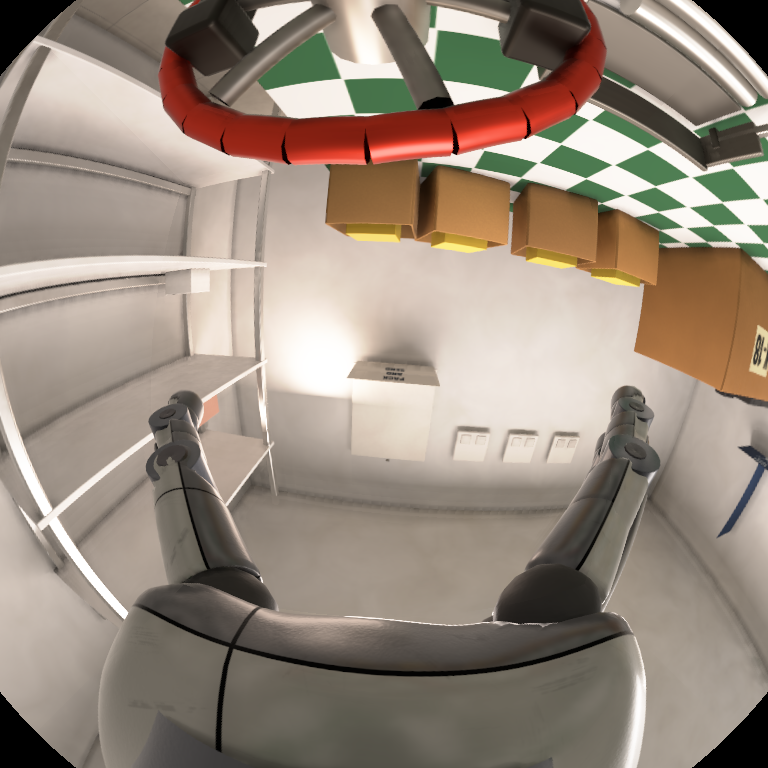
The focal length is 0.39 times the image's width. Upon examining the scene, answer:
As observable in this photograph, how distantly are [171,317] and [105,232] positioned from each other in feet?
1.831

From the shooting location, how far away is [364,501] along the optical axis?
2.076m

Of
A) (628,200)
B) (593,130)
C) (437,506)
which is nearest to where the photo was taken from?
(593,130)

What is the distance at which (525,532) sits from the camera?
1.788 meters

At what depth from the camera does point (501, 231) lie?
687 millimetres

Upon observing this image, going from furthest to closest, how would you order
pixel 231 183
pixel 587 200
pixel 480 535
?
pixel 480 535
pixel 231 183
pixel 587 200

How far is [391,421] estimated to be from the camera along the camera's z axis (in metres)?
1.788

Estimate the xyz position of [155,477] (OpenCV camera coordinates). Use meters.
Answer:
(-0.065, 0.027, 0.064)

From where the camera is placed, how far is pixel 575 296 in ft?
4.889

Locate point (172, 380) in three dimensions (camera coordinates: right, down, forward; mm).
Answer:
(-834, -14, 965)

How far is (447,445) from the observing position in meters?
1.870

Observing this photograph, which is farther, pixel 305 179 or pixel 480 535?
pixel 480 535

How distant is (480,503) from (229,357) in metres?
1.927

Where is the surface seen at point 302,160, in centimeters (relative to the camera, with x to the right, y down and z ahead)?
(-3.3, -9.0, 9.3)

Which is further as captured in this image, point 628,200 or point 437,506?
point 437,506

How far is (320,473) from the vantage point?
2.021m

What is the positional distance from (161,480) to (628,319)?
7.437 feet

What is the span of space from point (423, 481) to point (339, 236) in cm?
165.8

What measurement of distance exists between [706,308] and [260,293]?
5.651ft

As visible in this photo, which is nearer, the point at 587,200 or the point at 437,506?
the point at 587,200

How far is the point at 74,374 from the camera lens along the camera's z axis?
623mm

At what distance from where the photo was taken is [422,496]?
2022mm

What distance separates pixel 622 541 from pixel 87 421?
1.102 metres
